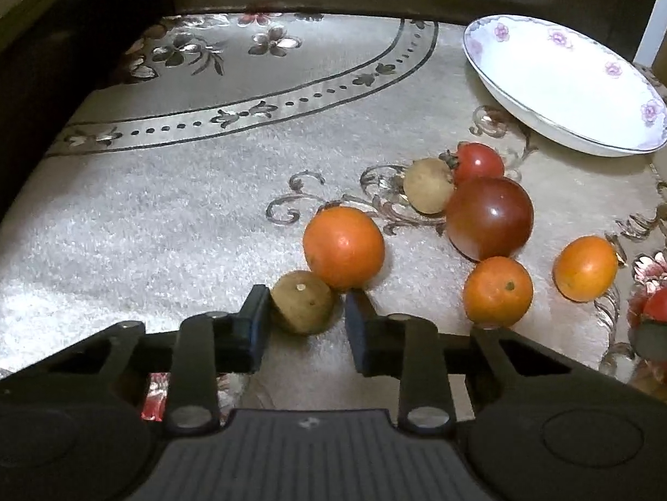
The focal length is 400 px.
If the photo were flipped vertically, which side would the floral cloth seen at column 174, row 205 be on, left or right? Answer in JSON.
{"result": "left"}
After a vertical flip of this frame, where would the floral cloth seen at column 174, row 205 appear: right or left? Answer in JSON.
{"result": "left"}
